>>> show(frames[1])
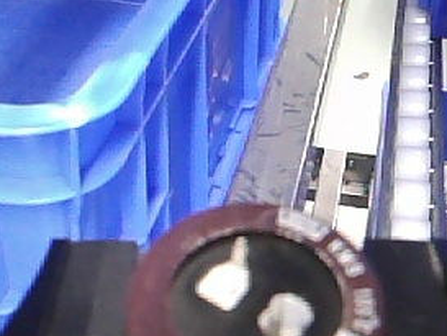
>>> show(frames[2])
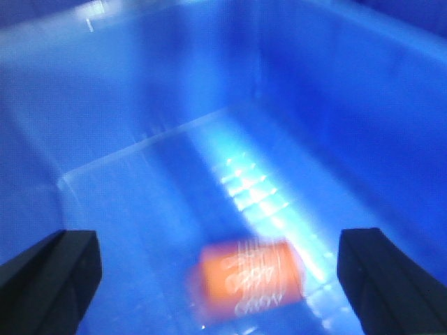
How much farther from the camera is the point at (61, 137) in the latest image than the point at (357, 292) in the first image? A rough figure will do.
291 millimetres
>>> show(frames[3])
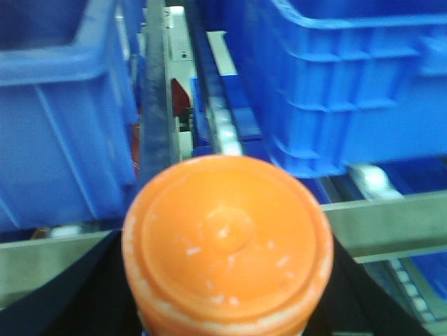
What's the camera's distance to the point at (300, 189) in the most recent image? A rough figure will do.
about 90 millimetres
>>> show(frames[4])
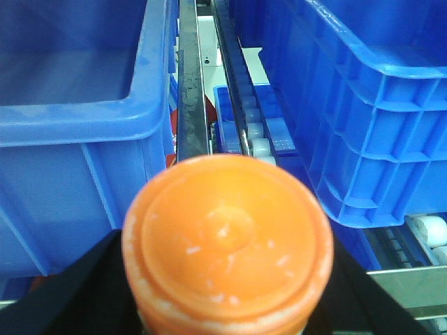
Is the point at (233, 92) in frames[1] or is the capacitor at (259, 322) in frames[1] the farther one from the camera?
the point at (233, 92) in frames[1]
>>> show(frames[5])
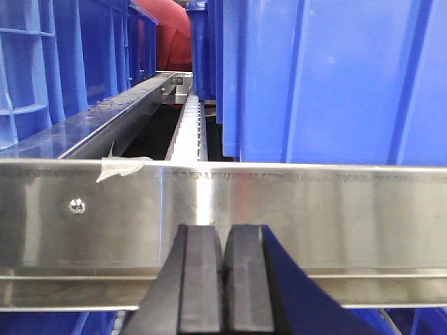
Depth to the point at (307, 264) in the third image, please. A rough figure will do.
about 77 millimetres
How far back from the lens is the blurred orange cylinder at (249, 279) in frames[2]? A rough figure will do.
about 264 millimetres
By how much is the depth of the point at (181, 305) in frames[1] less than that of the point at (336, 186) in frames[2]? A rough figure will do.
270 millimetres
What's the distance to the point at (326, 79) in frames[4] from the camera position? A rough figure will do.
about 316 millimetres
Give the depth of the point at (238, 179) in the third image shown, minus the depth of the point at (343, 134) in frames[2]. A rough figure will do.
-270 millimetres
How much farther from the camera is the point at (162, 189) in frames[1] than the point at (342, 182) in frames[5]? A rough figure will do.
120 millimetres
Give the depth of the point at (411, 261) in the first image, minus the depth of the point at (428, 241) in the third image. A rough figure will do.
-263 millimetres
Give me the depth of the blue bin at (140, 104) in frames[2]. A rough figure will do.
about 401 millimetres
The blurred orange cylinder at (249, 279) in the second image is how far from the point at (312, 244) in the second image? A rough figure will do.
about 91 millimetres
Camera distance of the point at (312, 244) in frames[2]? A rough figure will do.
about 325 millimetres
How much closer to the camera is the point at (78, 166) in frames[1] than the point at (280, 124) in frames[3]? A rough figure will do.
103 millimetres
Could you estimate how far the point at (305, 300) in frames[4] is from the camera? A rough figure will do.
about 69 millimetres
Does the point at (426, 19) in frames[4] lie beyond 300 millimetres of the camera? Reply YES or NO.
YES
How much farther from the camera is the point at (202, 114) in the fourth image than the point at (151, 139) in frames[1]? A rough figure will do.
128 millimetres
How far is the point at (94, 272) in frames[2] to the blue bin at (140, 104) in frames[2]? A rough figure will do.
about 310 millimetres
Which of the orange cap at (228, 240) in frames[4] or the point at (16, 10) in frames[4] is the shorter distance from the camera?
the orange cap at (228, 240) in frames[4]
